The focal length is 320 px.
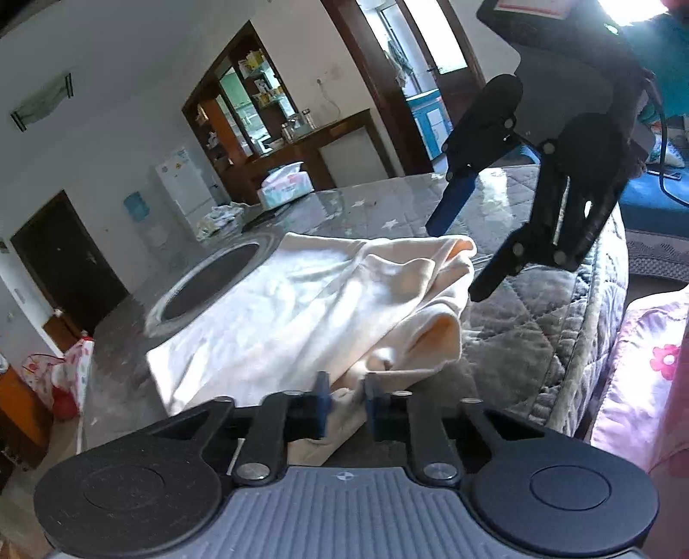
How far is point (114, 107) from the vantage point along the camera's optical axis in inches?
114.51

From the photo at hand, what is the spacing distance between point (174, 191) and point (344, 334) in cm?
418.4

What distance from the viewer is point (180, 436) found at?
7.3 centimetres

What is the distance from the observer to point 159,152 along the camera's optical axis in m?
3.536

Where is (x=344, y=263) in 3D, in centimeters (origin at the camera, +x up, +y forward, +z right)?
(4.1, 34.2, -0.2)

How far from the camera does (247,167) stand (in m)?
2.201

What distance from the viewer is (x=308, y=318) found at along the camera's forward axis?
0.260 m

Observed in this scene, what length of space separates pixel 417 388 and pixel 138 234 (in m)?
4.610

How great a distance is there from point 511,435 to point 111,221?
4.734m

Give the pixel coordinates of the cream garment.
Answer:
[310,301]

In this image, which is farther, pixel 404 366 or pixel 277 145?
pixel 277 145

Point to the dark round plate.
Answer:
[207,284]

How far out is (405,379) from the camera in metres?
0.172

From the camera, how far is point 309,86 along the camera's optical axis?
2.222 metres

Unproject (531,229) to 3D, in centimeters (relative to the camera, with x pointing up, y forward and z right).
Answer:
(4.0, 15.2, 10.2)

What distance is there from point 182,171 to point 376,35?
291.5 cm

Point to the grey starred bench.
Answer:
(538, 327)

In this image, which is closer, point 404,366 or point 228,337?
point 404,366

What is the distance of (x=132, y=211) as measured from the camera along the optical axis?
3501 mm

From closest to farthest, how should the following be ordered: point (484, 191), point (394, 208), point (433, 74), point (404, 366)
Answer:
point (404, 366), point (484, 191), point (394, 208), point (433, 74)
